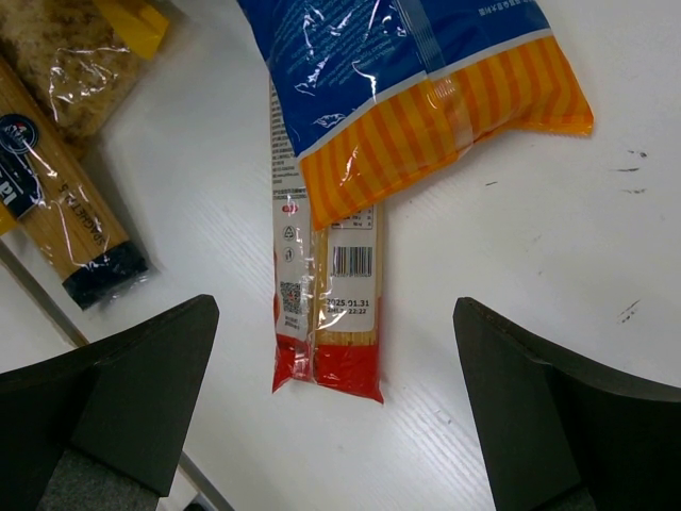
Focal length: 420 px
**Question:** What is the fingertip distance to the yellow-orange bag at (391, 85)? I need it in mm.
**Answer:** Approx. 143 mm.

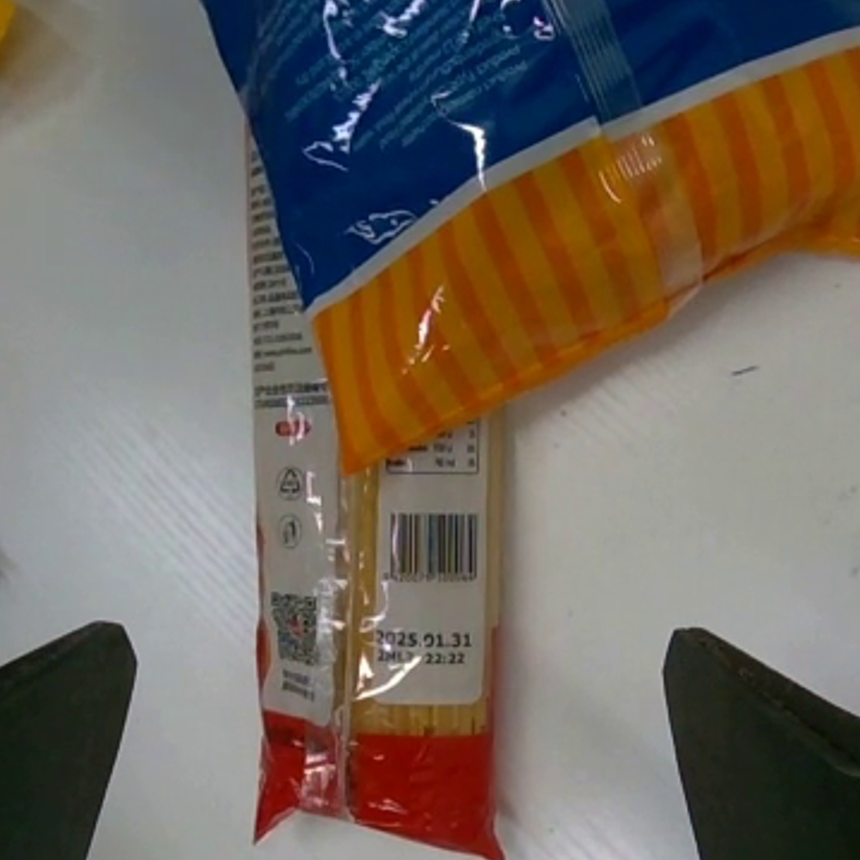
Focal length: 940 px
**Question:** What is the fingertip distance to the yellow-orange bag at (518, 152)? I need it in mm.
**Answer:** Approx. 142 mm.

